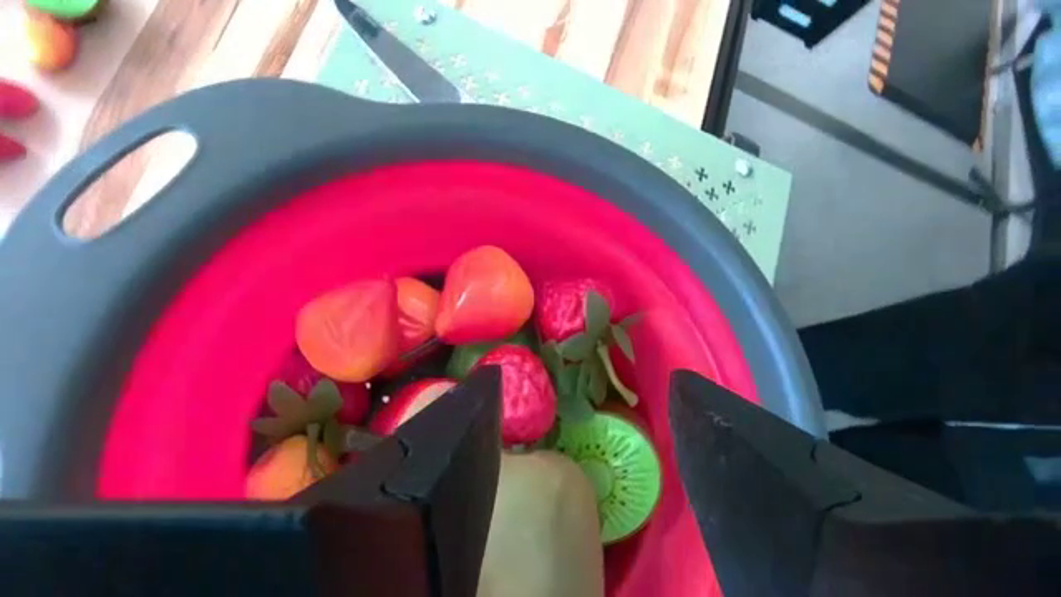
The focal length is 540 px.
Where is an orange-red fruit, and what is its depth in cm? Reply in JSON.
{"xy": [488, 291], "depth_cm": 17.4}
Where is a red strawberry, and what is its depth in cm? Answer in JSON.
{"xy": [528, 397], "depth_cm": 16.5}
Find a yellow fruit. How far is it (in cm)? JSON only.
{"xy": [282, 475], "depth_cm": 15.5}
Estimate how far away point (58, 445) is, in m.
0.11
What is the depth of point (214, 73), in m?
0.36
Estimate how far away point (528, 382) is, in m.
0.17
